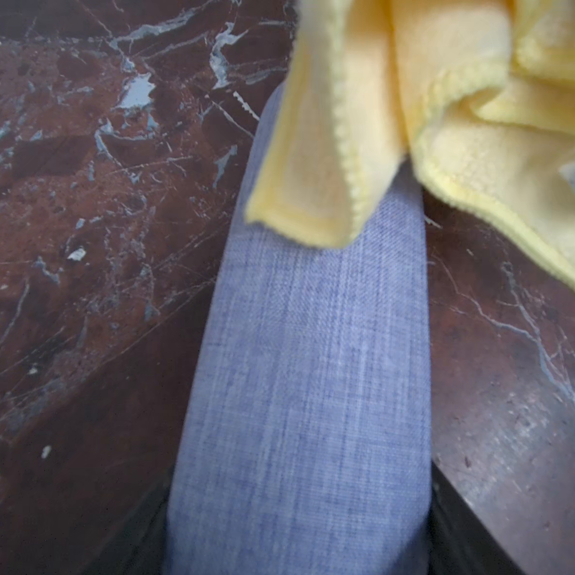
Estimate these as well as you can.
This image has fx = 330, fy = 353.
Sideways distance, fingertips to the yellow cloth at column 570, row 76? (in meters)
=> 0.051 meters to the right
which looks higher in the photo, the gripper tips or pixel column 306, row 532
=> The gripper tips
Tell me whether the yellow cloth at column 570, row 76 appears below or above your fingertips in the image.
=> Above
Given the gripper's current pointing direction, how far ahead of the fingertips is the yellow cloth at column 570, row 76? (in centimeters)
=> Roughly 1.1 centimeters
